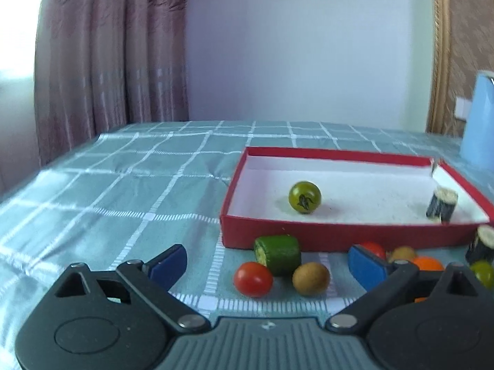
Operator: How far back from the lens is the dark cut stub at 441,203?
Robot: Around 0.247 meters
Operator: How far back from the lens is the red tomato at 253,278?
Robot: Around 0.168 meters
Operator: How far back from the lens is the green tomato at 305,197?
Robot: Around 0.261 meters
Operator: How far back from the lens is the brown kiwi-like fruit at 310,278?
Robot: Around 0.167 meters
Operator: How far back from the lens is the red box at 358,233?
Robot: Around 0.203 meters
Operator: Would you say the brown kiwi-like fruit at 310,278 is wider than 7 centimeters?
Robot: Nope
